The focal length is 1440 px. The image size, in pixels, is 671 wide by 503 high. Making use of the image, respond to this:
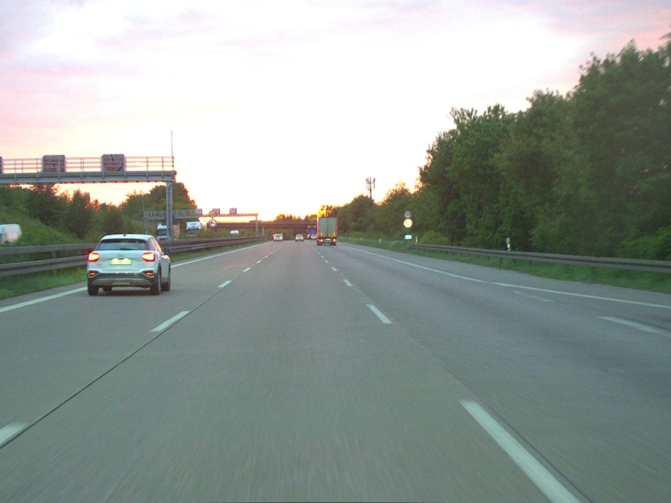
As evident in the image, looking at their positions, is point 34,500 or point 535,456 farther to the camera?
point 535,456

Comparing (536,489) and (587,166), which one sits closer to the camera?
(536,489)

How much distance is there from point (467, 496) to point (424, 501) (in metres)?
0.32

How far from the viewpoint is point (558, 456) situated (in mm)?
10089

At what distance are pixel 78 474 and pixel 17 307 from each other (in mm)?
21056

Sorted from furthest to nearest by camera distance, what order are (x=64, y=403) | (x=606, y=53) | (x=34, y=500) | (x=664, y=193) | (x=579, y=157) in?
(x=579, y=157) > (x=606, y=53) > (x=664, y=193) > (x=64, y=403) > (x=34, y=500)

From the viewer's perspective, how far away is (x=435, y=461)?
32.0ft

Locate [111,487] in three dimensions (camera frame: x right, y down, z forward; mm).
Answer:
(-1355, 1421, 8682)

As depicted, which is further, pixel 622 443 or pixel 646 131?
pixel 646 131

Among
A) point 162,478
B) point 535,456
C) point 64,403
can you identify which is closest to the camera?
point 162,478

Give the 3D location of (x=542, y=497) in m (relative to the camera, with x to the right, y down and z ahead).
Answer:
(1.21, 1.42, 8.37)

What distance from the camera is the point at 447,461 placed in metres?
9.74

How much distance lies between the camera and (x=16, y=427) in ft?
37.3

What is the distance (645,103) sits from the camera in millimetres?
58023

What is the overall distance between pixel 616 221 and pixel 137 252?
3443 cm

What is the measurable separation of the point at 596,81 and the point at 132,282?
3200 cm

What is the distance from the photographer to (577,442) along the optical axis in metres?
10.6

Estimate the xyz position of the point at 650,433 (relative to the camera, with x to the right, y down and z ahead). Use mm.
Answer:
(2431, 1394, 11121)

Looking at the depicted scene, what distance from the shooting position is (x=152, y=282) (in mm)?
32660

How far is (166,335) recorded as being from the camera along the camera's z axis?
21.6 m

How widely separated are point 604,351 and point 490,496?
36.2 feet

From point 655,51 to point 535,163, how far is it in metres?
20.2

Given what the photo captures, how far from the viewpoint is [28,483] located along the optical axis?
29.1 ft
